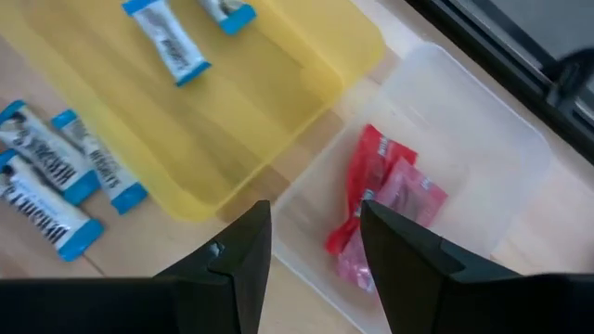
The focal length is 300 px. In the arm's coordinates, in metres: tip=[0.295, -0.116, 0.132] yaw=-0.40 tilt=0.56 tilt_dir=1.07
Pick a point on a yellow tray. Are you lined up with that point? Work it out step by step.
Yellow tray: pixel (195, 134)
Where the gripper would land: (296, 222)
Error right in the picture: about -0.083 m
Error up in the picture: about 0.070 m
Picture right, in the arm's axes = (cos(yaw), sin(yaw)) = (cos(-0.40), sin(-0.40)) = (0.921, -0.389)
Picture up, in the arm's axes = (-sin(yaw), cos(yaw)) = (0.389, 0.921)
Move = error right * picture right + error up * picture up = -0.083 * (0.921, -0.389) + 0.070 * (0.389, 0.921) = (-0.049, 0.097) m
Target = tip + move = (0.295, -0.116) + (-0.049, 0.097) = (0.246, -0.019) m
Distance to move = sqrt((-0.049)^2 + 0.097^2) = 0.109 m
Lined up (within 0.02 m)? 0.109 >= 0.02, so no
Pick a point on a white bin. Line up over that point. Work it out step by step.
White bin: pixel (436, 111)
Where the gripper would land: (296, 222)
Error right in the picture: about 0.130 m
Error up in the picture: about 0.101 m
Picture right, in the arm's axes = (cos(yaw), sin(yaw)) = (cos(-0.40), sin(-0.40)) = (0.921, -0.389)
Picture up, in the arm's axes = (-sin(yaw), cos(yaw)) = (0.389, 0.921)
Move = error right * picture right + error up * picture up = 0.130 * (0.921, -0.389) + 0.101 * (0.389, 0.921) = (0.159, 0.042) m
Target = tip + move = (0.295, -0.116) + (0.159, 0.042) = (0.454, -0.074) m
Distance to move = sqrt(0.159^2 + 0.042^2) = 0.164 m
Lined up before moving (within 0.02 m)? 0.164 >= 0.02, so no
